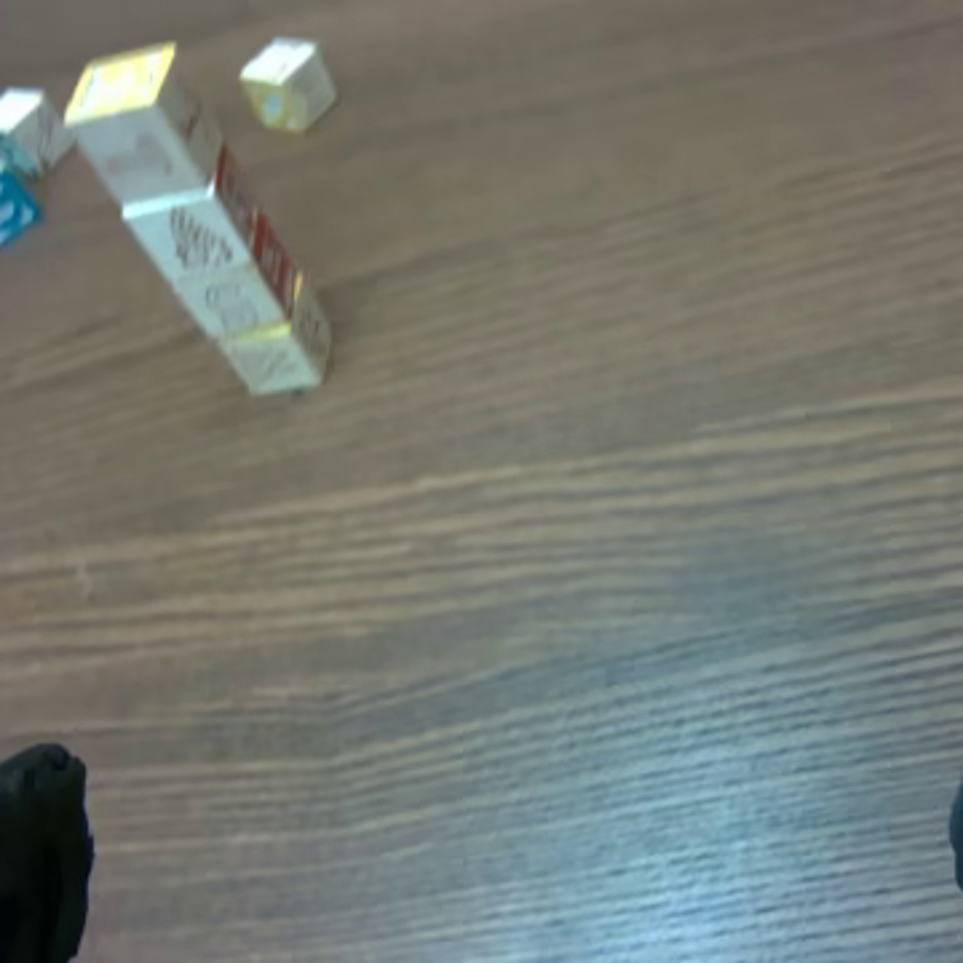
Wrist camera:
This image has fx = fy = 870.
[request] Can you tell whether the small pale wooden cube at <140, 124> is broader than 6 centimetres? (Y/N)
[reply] N
